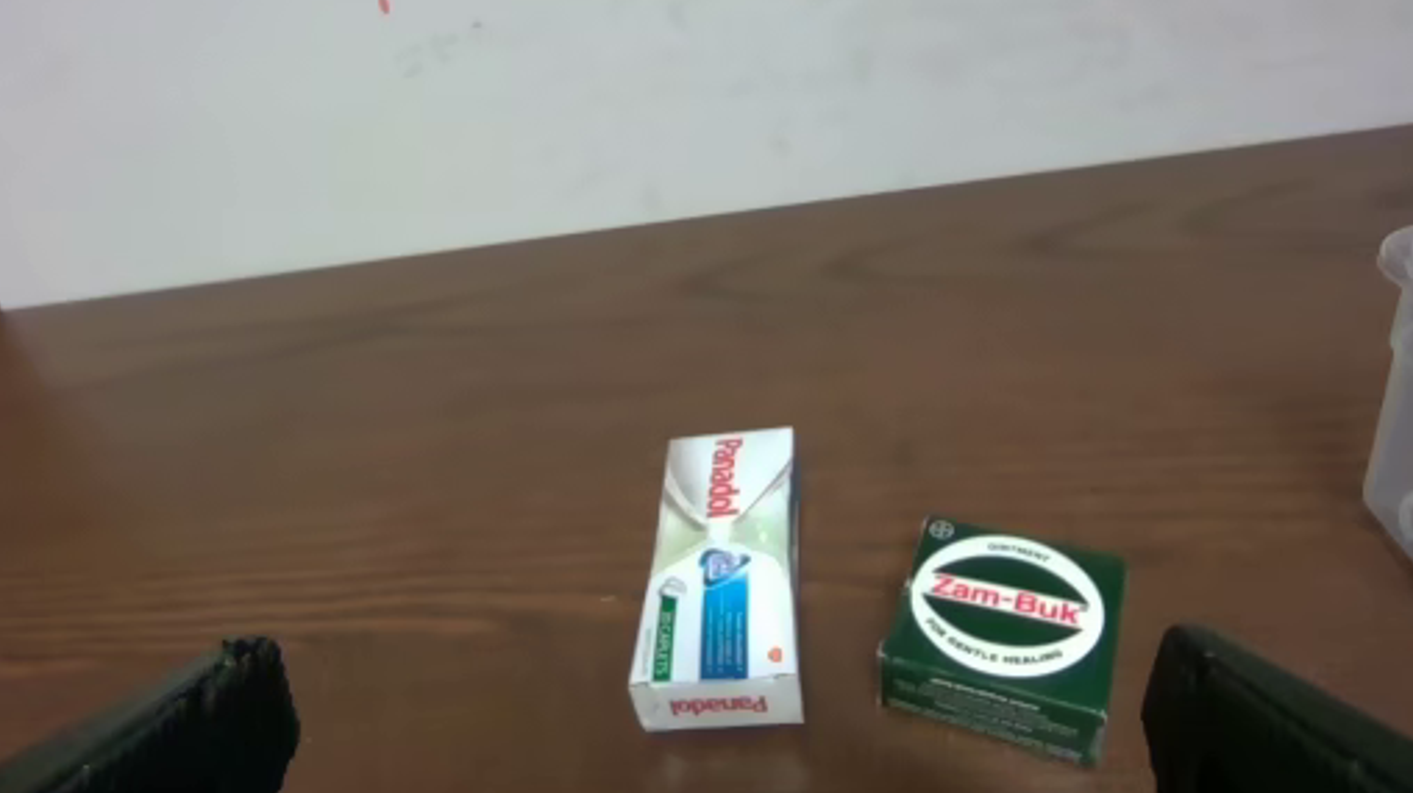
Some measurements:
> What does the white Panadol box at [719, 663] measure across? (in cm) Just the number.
4.7
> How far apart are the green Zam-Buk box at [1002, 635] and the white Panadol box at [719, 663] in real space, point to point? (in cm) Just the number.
8.3
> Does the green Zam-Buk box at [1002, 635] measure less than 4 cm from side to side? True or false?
False.
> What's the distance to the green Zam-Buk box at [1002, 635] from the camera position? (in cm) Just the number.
26.2
